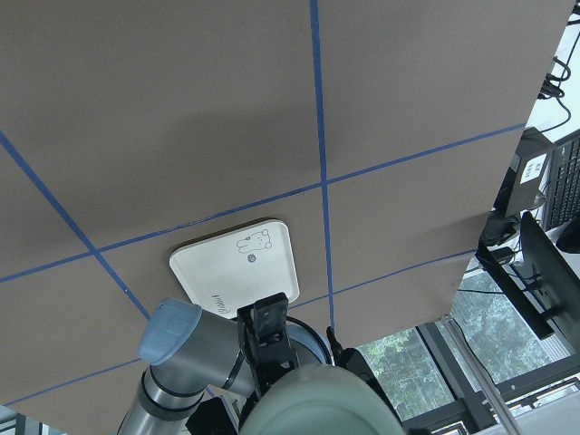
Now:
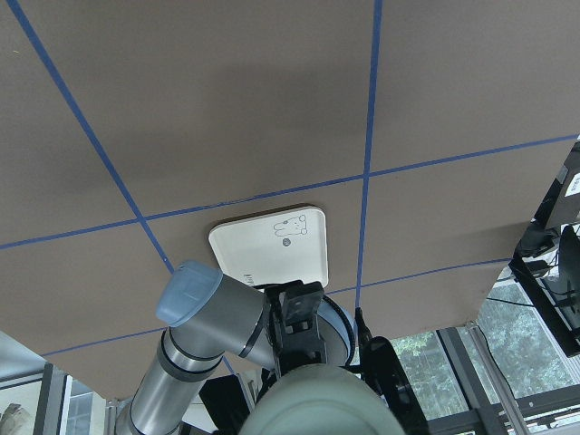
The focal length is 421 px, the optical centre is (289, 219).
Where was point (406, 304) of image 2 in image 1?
[380, 306]
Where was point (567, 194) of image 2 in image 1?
[522, 181]
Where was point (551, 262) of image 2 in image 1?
[515, 248]
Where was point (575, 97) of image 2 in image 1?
[517, 87]
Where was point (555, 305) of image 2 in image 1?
[525, 289]
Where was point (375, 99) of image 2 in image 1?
[323, 106]
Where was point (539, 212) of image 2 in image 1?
[498, 201]
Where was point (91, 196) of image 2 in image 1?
[37, 233]
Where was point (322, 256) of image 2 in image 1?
[289, 268]
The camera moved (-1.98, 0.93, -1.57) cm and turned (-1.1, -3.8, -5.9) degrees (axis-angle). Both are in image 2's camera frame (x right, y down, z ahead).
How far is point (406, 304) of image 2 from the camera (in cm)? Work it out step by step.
Same point in image 1: (380, 306)
Lens distortion: small
With the camera's turn undone = (380, 306) rotated by (1.1, 3.8, 5.9) degrees = (400, 309)
Disparity in x = 400 − 406 = -6 px, too small to triangulate
Depth by eye ≈ 117.4 cm
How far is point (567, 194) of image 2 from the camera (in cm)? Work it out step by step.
Same point in image 1: (522, 181)
Lens distortion: small
With the camera's turn undone = (522, 181) rotated by (1.1, 3.8, 5.9) degrees = (564, 198)
Disparity in y = 198 − 194 = 4 px, too small to triangulate
Depth by eye ≈ 95.9 cm
